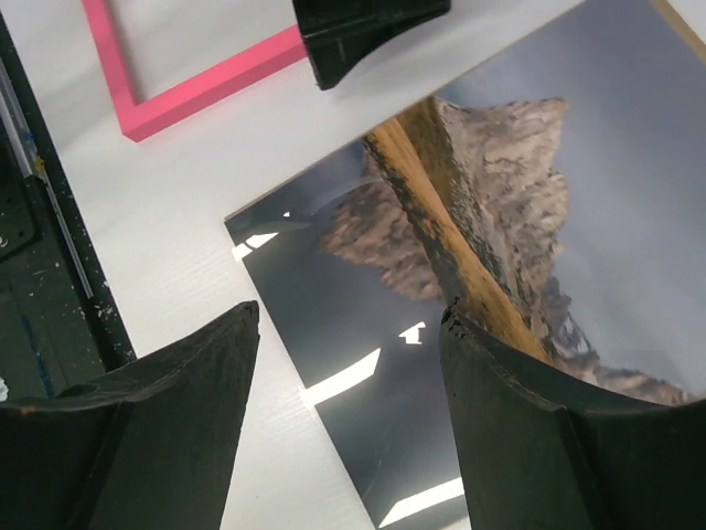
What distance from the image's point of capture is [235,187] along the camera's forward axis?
1.283 ft

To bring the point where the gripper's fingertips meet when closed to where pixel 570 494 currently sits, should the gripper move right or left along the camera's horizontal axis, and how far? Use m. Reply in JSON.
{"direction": "right", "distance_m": 0.035}

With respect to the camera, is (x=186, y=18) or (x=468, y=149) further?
(x=186, y=18)

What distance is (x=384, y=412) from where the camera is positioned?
1.099ft

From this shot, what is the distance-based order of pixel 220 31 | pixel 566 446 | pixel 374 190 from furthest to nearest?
1. pixel 220 31
2. pixel 374 190
3. pixel 566 446

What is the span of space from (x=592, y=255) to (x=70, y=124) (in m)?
0.506

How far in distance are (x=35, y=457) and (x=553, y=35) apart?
423 millimetres

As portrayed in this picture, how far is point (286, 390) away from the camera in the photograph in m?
0.354

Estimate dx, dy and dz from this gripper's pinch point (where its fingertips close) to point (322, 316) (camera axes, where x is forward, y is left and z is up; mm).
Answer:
(207, 24, -24)

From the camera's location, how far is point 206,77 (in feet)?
1.296

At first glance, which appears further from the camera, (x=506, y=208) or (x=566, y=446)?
(x=506, y=208)

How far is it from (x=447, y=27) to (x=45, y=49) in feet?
1.390

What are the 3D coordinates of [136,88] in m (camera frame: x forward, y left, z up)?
(0.427, 0.218, 0.175)

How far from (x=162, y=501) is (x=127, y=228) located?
0.383 m

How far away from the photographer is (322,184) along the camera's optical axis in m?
0.373

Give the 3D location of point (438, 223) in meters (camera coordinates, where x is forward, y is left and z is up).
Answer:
(0.349, -0.068, 0.033)

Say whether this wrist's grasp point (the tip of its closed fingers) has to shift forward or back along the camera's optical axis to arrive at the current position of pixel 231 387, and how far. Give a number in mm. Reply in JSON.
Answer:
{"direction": "back", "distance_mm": 31}

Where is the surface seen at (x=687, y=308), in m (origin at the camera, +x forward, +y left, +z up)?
(0.306, -0.239, -0.032)

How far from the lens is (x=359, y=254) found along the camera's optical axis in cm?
35.8

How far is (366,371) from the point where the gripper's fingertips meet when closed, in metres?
0.205

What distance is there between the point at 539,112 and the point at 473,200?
90mm

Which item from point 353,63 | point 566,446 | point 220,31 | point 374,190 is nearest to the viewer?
point 566,446

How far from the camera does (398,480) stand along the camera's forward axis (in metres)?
0.325

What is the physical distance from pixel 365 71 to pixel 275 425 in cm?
31.5

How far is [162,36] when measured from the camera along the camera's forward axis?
17.02 inches

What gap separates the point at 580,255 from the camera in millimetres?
325

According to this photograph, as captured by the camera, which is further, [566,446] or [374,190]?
[374,190]
